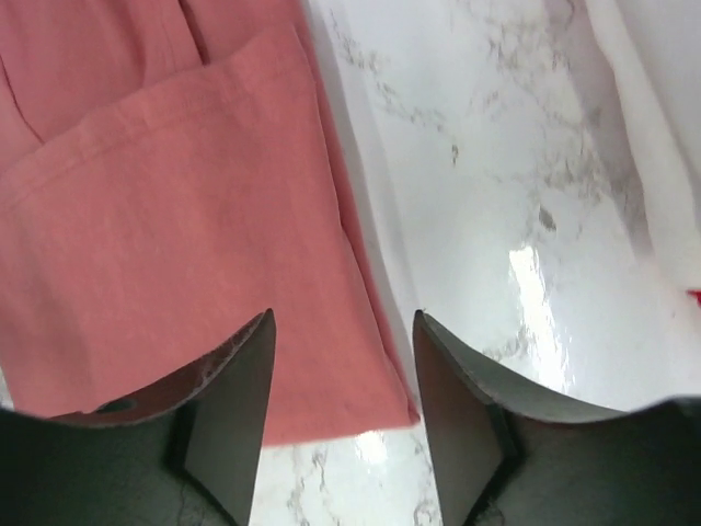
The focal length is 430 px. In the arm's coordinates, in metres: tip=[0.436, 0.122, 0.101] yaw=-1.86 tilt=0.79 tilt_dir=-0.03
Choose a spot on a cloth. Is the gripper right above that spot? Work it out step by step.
Cloth: at (173, 208)
Spot straight below the gripper: (384, 286)
Gap right in the picture ≈ -0.114 m
Gap up in the picture ≈ 0.042 m
Picture right, in the arm's axes = (cos(yaw), sin(yaw)) = (cos(-1.86), sin(-1.86)) = (-0.285, -0.958)
Picture up, in the arm's axes = (-sin(yaw), cos(yaw)) = (0.958, -0.285)
Move = gap right · picture right + gap up · picture up = -0.114 · (-0.285, -0.958) + 0.042 · (0.958, -0.285) = (0.073, 0.097) m
Target = tip + move = (0.436, 0.122) + (0.073, 0.097) = (0.509, 0.219) m
Length of the move = √(0.073² + 0.097²) = 0.121 m
Lined up (within 0.02 m)? 0.121 ≥ 0.02, so no
